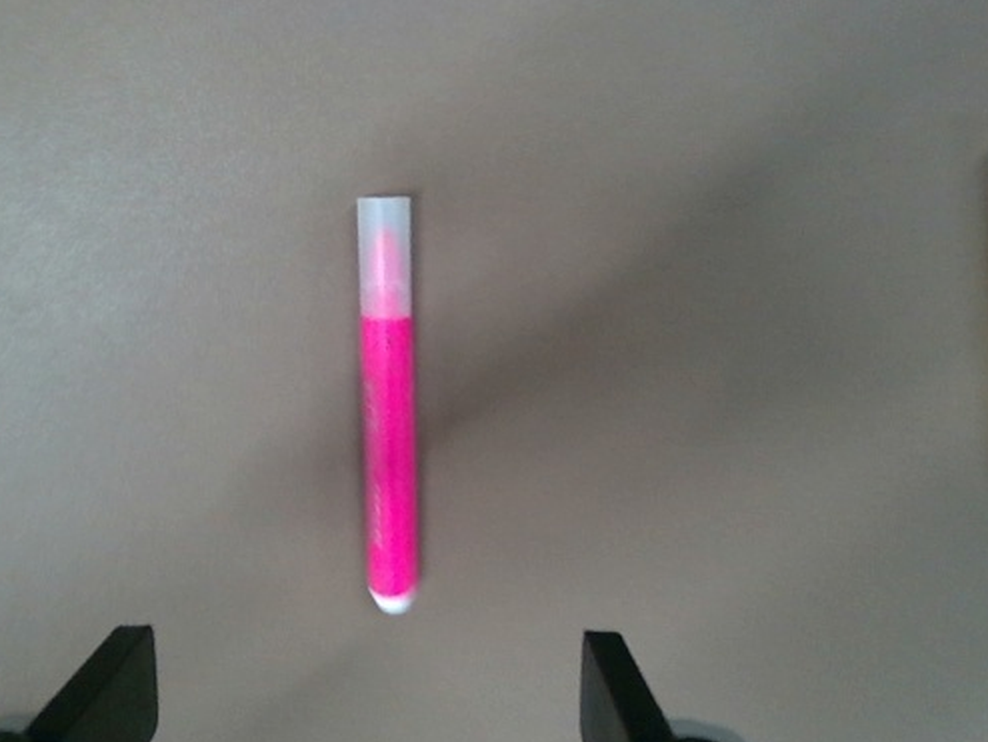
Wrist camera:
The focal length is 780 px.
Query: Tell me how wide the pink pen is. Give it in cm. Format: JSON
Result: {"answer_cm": 1.6}
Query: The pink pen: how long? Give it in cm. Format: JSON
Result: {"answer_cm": 13.9}
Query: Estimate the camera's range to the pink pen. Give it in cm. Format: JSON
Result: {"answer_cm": 22.9}
